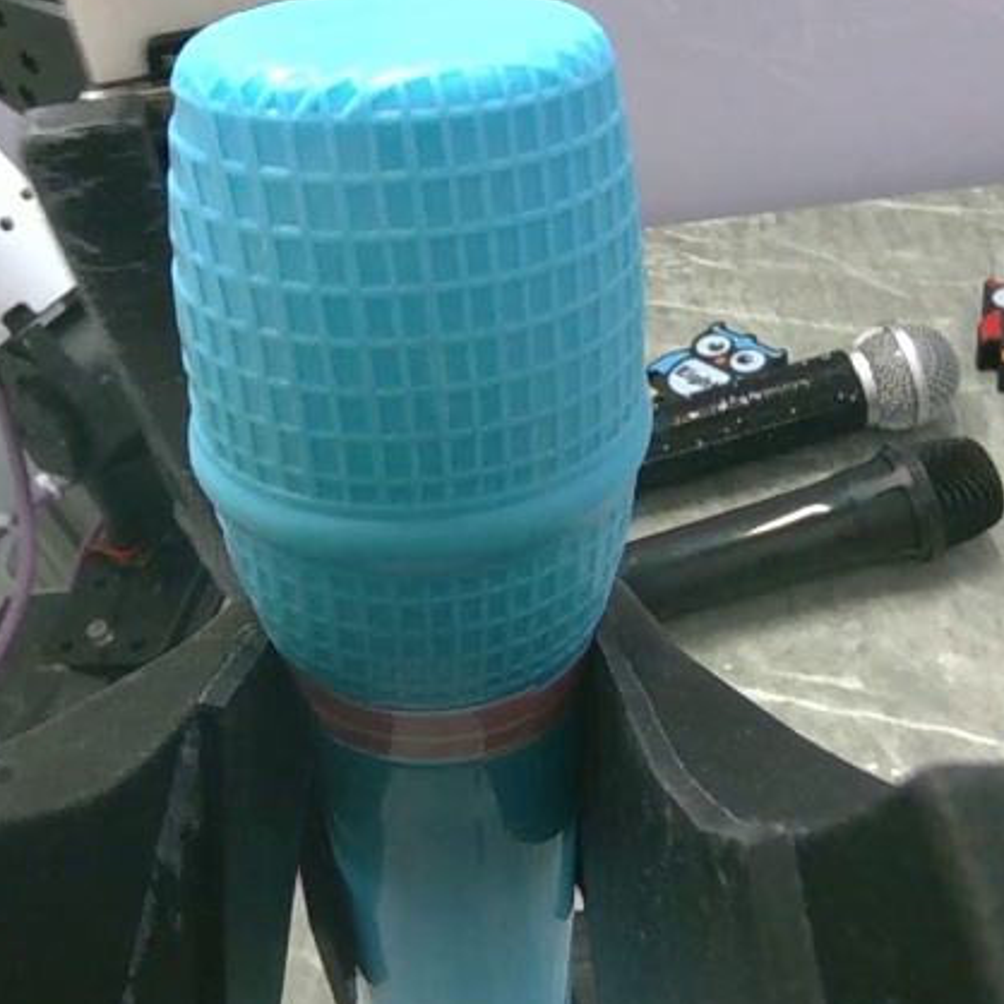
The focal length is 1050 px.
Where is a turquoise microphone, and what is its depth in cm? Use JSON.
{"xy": [407, 275], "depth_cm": 7.8}
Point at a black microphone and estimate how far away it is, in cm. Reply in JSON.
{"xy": [911, 503], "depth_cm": 40.7}
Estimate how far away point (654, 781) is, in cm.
7.5
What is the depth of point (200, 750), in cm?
8.4
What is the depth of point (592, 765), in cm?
11.6
